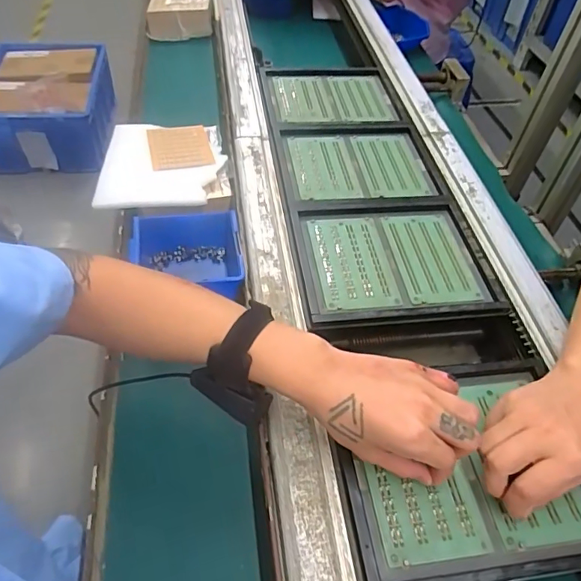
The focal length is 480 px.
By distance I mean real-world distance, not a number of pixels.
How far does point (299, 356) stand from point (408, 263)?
0.819 ft

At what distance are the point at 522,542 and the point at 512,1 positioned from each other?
9.017 feet

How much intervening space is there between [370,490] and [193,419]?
21.3 centimetres

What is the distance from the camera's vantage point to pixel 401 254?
580mm

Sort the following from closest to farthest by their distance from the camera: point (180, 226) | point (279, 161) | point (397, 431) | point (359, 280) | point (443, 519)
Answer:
point (397, 431), point (443, 519), point (359, 280), point (180, 226), point (279, 161)

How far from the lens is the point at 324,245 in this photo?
572mm

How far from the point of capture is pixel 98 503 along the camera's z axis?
1.361 ft

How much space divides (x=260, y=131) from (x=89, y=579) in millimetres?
577

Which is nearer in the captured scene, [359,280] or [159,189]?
[359,280]

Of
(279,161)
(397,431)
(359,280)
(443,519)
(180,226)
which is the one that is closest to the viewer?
(397,431)

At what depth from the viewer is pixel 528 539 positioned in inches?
15.06

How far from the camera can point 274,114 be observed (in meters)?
0.740

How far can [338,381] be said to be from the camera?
367mm

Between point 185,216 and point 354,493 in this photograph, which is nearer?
point 354,493

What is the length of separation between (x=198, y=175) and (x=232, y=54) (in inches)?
11.93

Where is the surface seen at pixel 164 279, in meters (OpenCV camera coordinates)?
(-0.106, -0.009, 0.404)

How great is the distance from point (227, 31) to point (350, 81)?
0.255 metres

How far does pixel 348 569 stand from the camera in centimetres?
35.5

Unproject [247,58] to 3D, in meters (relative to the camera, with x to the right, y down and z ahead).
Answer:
(-0.075, -0.403, 0.837)

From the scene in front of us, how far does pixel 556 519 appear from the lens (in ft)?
1.298

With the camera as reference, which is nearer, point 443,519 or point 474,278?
point 443,519

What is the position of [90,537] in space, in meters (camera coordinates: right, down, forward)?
(-0.164, 0.203, 0.396)

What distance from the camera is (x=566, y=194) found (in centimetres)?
75.8
